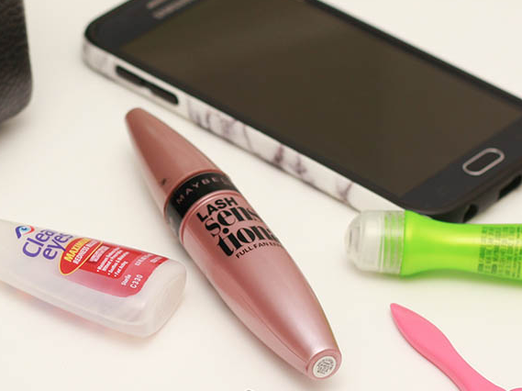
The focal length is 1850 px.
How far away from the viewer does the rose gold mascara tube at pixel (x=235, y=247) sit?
20.2 inches
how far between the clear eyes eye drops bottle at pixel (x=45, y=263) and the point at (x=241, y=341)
2.3 inches
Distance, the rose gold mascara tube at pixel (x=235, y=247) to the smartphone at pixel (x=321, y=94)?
3.5 inches
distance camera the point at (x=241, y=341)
20.3 inches
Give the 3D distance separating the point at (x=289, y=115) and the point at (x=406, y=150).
1.6 inches
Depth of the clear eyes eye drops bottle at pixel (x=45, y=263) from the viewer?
20.4 inches
